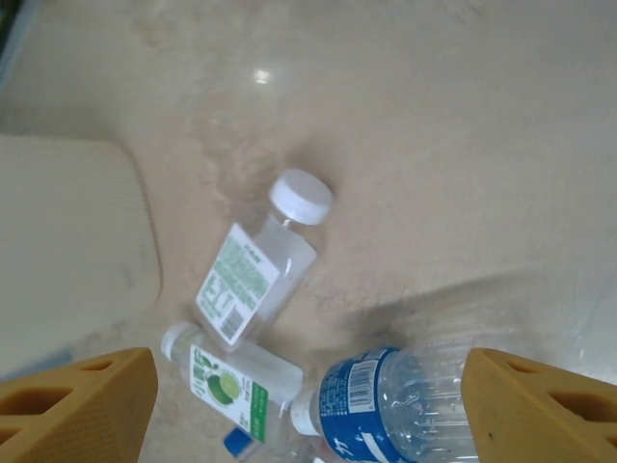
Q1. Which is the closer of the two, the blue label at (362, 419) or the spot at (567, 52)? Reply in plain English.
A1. Between the blue label at (362, 419) and the spot at (567, 52), the one more in the foreground is the spot at (567, 52).

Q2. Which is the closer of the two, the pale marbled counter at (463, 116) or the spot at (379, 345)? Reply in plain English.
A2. Between the pale marbled counter at (463, 116) and the spot at (379, 345), the one more in the foreground is the pale marbled counter at (463, 116).

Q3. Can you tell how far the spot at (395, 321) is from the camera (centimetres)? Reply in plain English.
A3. The spot at (395, 321) sits 25.9 centimetres from the camera.

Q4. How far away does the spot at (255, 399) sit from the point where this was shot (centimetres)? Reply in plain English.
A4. In this image, the depth of the spot at (255, 399) is roughly 29.9 centimetres.

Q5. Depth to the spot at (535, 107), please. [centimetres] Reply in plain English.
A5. Measured from the camera, the spot at (535, 107) is 19.0 centimetres away.

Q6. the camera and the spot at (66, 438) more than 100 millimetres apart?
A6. no

